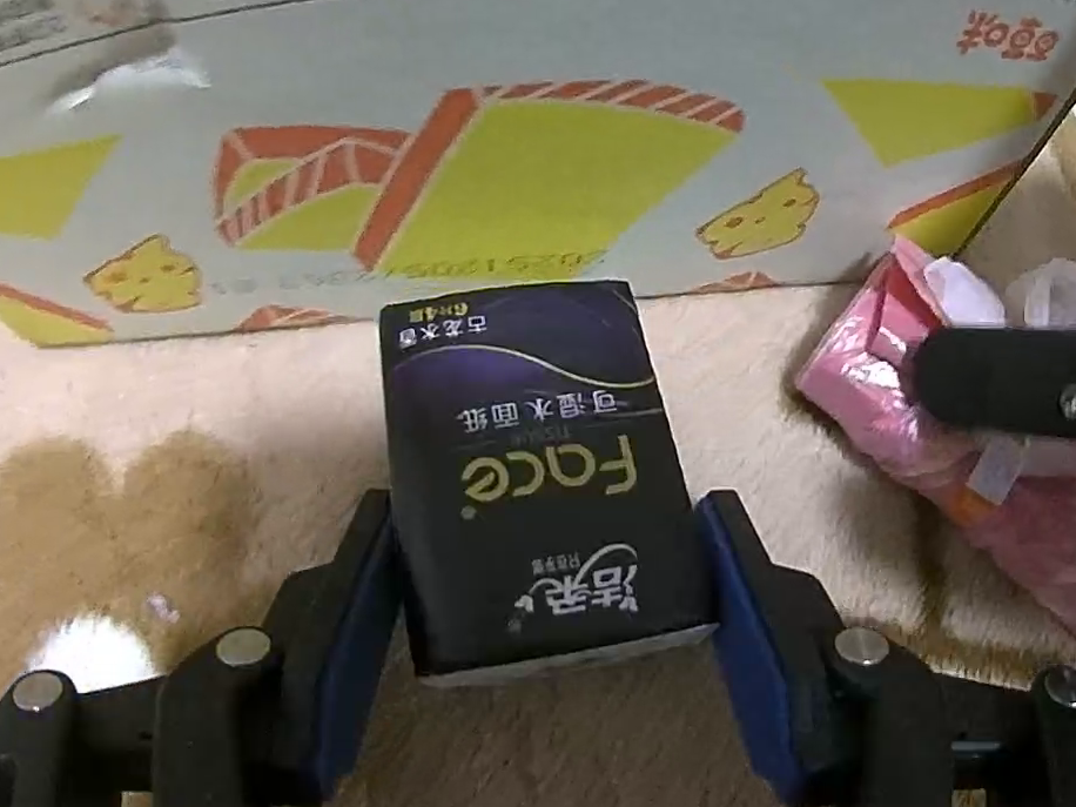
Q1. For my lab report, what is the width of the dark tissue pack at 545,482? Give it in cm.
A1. 5 centimeters

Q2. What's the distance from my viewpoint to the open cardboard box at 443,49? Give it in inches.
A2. 4 inches

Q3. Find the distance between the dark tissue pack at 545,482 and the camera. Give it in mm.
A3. 109 millimeters

